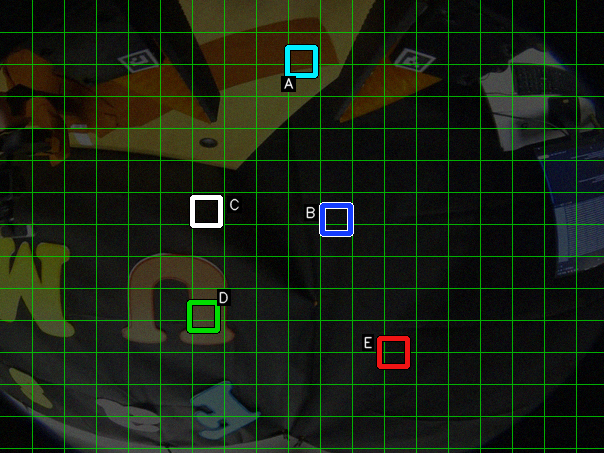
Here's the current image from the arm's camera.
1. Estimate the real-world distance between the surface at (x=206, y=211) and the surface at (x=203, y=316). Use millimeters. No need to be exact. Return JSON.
{"estimate_mm": 333}
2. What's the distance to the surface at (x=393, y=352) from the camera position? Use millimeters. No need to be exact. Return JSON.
{"estimate_mm": 567}
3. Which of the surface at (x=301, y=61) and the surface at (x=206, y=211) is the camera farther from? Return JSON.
{"estimate": "surface at (x=206, y=211)"}
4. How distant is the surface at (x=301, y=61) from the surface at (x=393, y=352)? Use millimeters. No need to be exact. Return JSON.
{"estimate_mm": 819}
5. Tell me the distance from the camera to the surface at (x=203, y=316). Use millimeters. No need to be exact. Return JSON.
{"estimate_mm": 548}
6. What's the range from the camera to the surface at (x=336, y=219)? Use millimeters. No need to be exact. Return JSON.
{"estimate_mm": 681}
